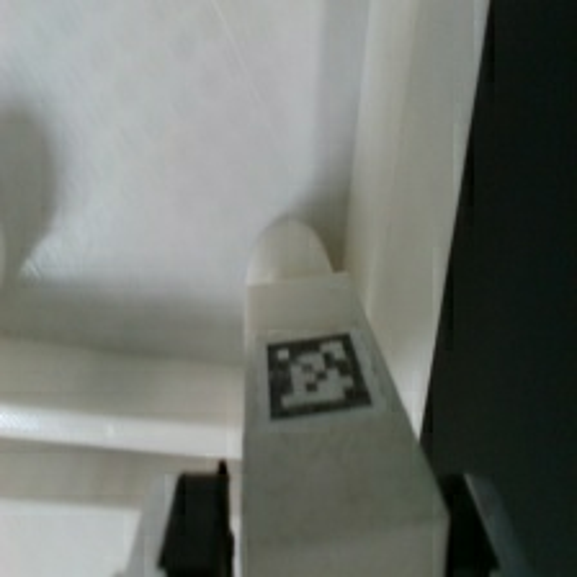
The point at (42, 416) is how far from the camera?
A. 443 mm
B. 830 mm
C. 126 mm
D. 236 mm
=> C
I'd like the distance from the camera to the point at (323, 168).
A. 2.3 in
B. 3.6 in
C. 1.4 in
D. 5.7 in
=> D
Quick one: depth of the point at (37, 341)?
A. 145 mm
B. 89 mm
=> A
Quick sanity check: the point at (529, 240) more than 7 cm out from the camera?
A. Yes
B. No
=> A
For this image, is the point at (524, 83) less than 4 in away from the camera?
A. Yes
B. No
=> B
